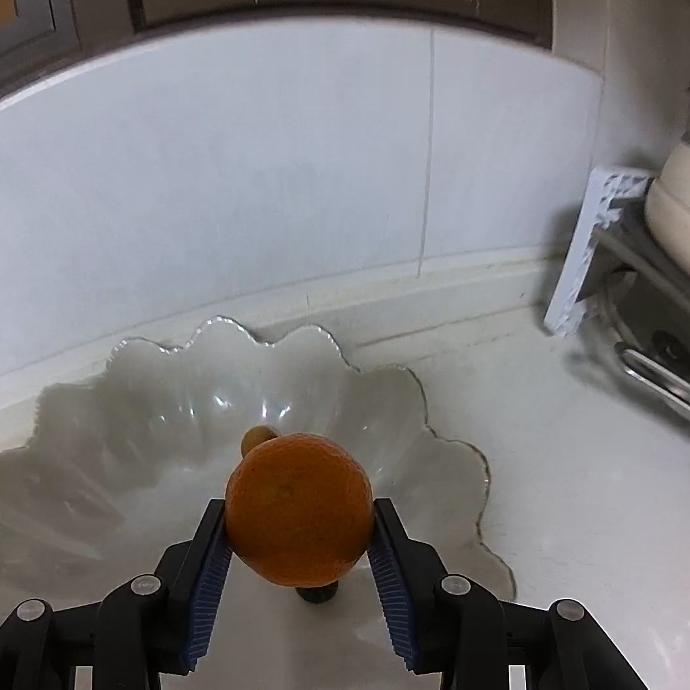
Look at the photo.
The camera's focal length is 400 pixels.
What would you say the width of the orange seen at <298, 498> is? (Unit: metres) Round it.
The orange seen at <298, 498>: about 0.04 m.
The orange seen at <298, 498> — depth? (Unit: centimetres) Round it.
I'd say 10 cm.
